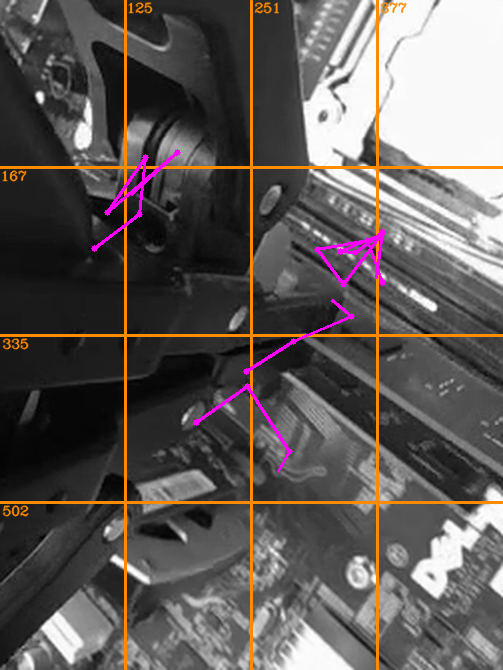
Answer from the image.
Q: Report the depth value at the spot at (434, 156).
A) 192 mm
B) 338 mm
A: A
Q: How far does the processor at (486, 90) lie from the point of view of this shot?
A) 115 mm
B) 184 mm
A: B
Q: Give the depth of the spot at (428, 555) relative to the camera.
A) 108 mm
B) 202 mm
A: B
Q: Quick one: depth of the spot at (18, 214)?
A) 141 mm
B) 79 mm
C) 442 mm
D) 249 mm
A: B
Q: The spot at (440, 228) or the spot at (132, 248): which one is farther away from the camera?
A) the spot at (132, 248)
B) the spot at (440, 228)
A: B
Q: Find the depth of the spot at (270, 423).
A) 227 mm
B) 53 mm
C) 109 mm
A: A
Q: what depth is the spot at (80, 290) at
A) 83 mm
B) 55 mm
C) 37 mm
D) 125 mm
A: A
